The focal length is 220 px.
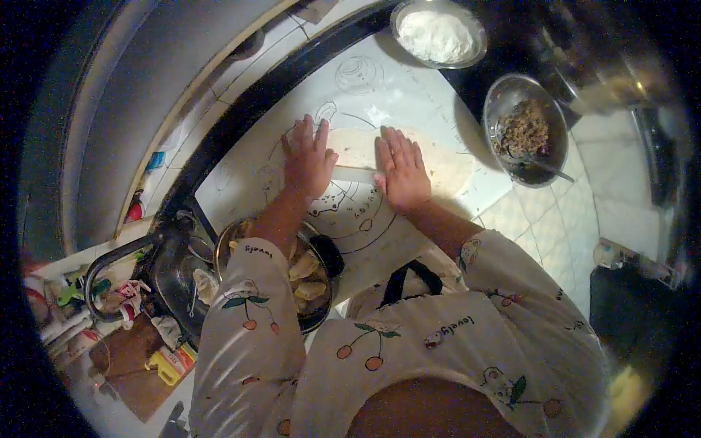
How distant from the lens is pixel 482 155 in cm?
40.6

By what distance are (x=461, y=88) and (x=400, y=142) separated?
201 mm

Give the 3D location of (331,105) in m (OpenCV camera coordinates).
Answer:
(-0.058, -0.219, 0.418)

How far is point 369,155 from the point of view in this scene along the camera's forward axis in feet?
1.408

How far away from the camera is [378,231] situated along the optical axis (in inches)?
18.00

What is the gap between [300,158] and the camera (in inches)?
16.24

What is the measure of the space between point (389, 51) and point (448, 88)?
0.149 metres

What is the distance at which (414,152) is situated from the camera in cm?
38.3

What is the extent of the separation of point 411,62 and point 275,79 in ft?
0.927

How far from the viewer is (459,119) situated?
0.398 m

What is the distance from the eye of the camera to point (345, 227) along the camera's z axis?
459mm

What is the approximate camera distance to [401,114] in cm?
41.0

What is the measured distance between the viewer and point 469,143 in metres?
0.403

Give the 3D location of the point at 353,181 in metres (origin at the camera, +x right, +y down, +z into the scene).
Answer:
(-0.013, -0.063, 0.445)

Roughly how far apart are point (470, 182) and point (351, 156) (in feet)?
0.821

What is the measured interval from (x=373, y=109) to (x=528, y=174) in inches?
14.54

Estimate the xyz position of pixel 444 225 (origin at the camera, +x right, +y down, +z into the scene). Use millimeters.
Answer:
(148, 21, 372)
